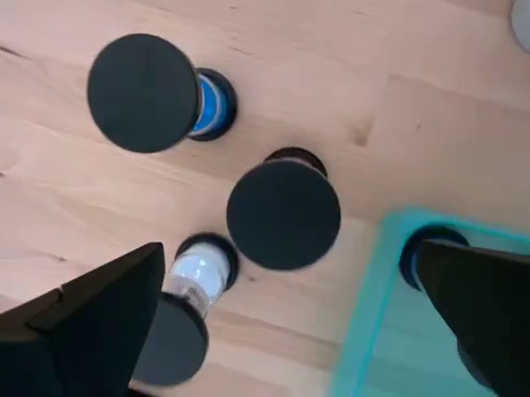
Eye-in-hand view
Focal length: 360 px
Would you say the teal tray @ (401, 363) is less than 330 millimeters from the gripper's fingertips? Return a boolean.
True
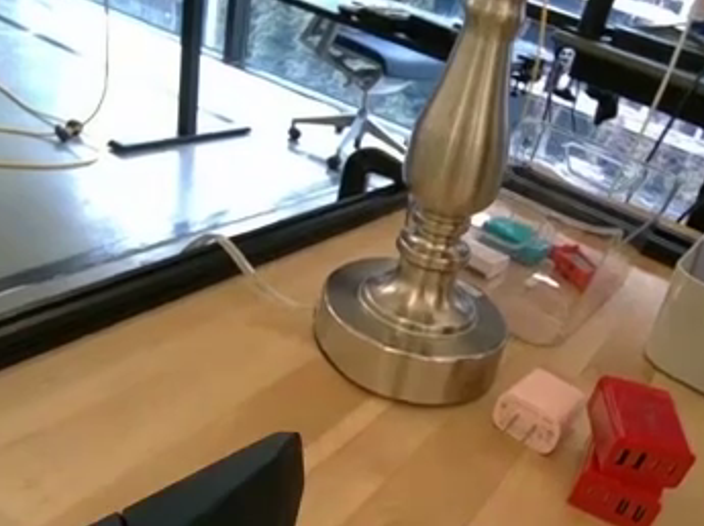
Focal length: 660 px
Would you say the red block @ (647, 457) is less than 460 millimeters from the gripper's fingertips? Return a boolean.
True
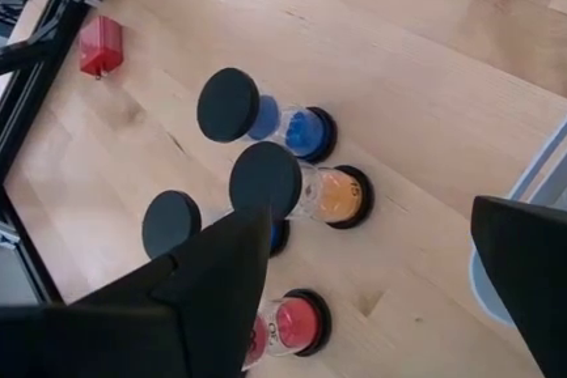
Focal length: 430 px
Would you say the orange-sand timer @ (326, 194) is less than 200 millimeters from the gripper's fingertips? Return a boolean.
True
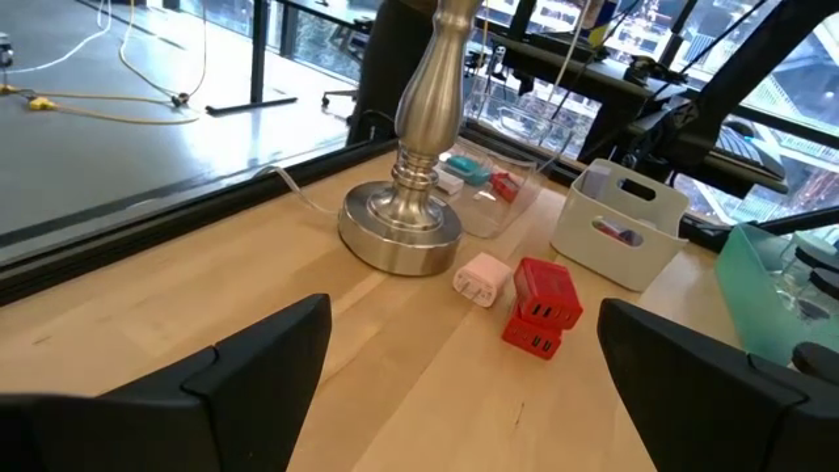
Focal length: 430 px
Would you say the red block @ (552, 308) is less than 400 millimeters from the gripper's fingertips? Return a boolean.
True
